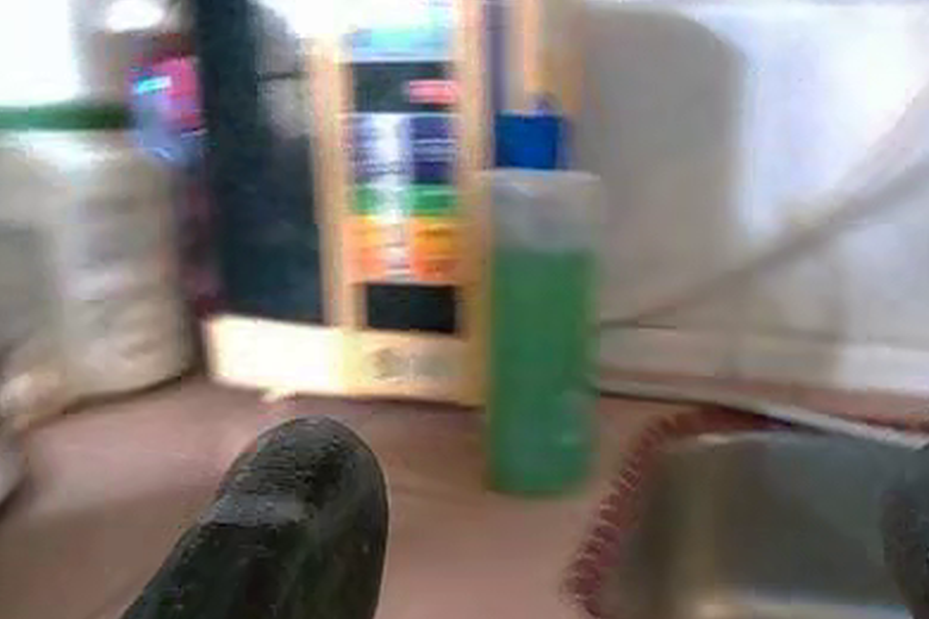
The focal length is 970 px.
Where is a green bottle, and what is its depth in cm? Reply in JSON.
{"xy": [537, 329], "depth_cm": 48.7}
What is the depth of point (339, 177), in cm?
56.8
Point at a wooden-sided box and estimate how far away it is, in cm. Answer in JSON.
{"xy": [398, 151], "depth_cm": 55.4}
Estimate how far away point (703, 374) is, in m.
0.734
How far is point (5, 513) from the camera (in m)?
0.489
